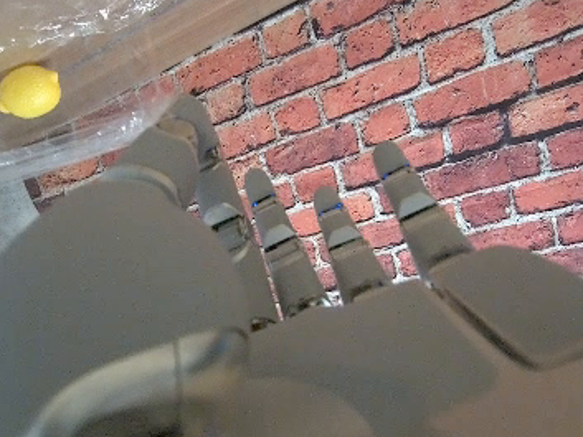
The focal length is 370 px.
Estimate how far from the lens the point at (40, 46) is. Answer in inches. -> 16.4 in
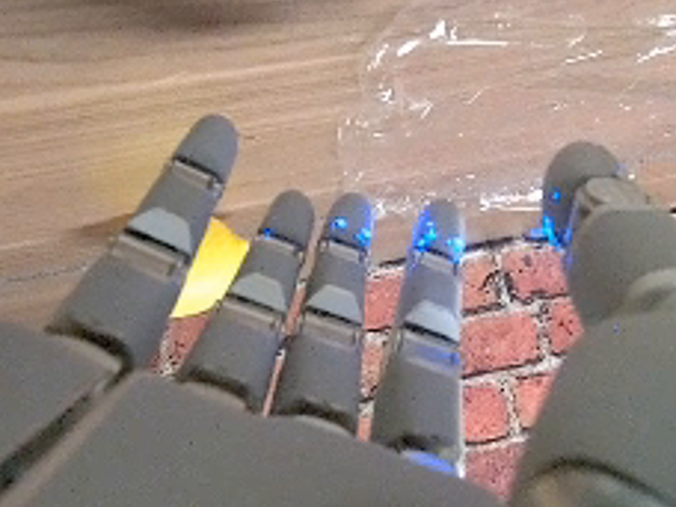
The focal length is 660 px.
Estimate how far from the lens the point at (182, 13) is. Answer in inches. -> 8.1 in
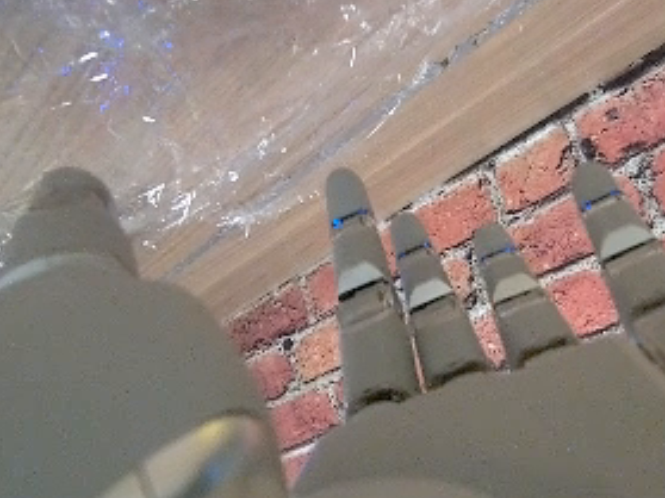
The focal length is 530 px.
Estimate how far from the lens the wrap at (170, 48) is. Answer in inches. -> 8.9 in
